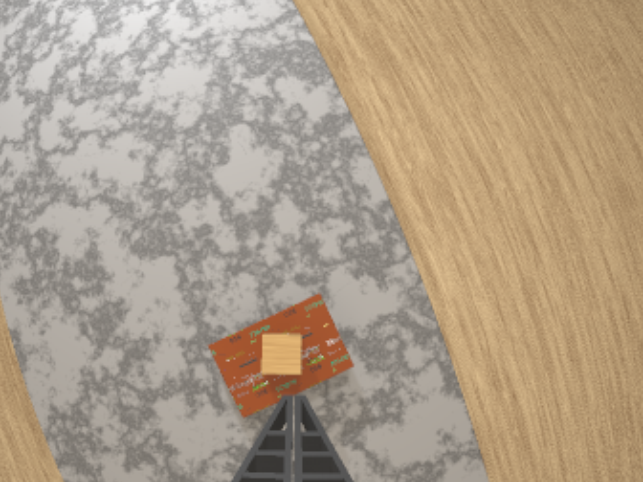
What's the distance to point x=152, y=276 from the camera position? About 45.5 centimetres.
how far the cube @ x=282, y=354 from point x=362, y=21 About 141.7 centimetres.
Quick one: point x=362, y=21 or point x=360, y=456, which is farther out from the camera? Point x=362, y=21.
